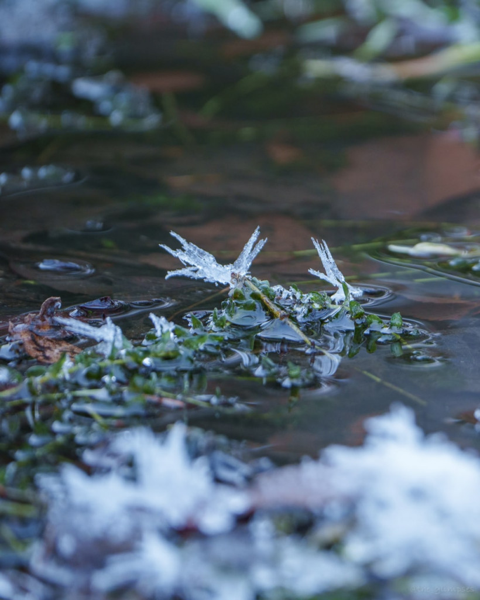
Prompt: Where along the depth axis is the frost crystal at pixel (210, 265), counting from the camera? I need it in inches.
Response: Roughly 11.1 inches from the viewpoint.

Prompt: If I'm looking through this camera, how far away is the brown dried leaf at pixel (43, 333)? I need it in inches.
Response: Maybe 11.0 inches.

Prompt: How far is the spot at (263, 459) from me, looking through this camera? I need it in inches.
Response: I'd say 9.5 inches.

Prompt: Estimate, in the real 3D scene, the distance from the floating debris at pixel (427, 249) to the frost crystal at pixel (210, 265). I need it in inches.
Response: roughly 3.8 inches

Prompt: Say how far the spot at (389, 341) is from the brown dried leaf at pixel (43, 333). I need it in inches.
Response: That's roughly 4.0 inches.

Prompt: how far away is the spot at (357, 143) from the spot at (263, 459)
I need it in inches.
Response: They're about 9.6 inches apart.

